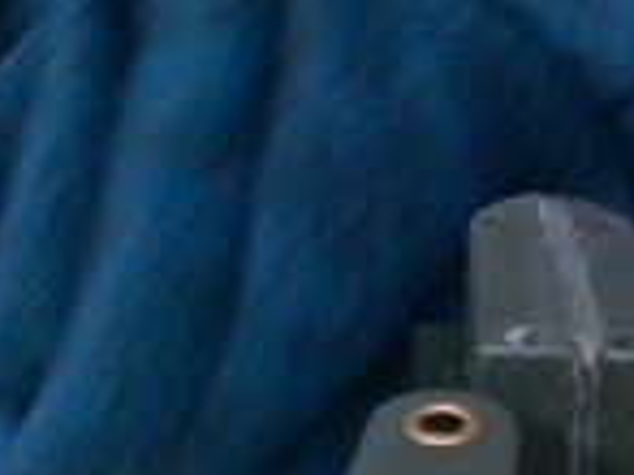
- Please report the distance between the lens and point (140, 412).
1. 7.1 centimeters
2. 14.3 centimeters
3. 20.3 centimeters
4. 10.1 centimeters
- 2
- Along the camera's optical axis, how much farther is point (6, 92) than point (321, 10)?
1. 5.2 centimeters
2. 2.9 centimeters
- 1
- How far do you reckon point (321, 10) is from point (105, 446)?
1. 3.6 centimeters
2. 14.3 centimeters
3. 7.2 centimeters
4. 1.8 centimeters
- 3
- Tell me the distance between the camera and point (105, 446).
1. 29.1 centimeters
2. 14.5 centimeters
3. 58.6 centimeters
4. 117.9 centimeters
- 2
- Using depth, how far is point (493, 347) from point (135, 278)?
1. 7.3 centimeters
2. 2.7 centimeters
3. 4.4 centimeters
4. 1.6 centimeters
- 1
- Work out whether point (493, 347) or point (131, 269) is the more distant one.
1. point (131, 269)
2. point (493, 347)
- 1
- At what distance from the camera does point (135, 278) appear?
1. 27.6 centimeters
2. 19.6 centimeters
3. 38.8 centimeters
4. 13.9 centimeters
- 4
